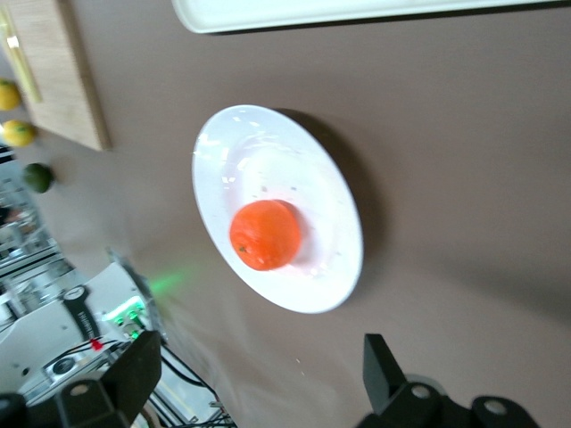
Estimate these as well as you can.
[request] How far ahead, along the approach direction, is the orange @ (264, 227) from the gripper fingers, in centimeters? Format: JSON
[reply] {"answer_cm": 16.5}
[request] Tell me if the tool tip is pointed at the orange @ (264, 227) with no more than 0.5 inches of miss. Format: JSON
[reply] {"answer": false}
